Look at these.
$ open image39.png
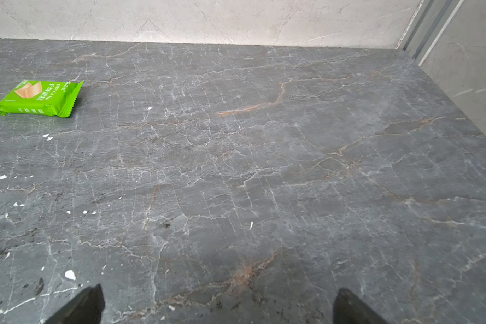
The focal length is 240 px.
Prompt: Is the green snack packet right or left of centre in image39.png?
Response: Left

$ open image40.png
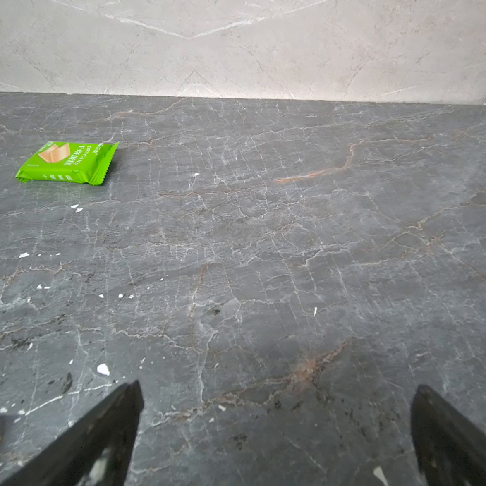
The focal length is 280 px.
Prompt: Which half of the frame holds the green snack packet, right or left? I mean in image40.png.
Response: Left

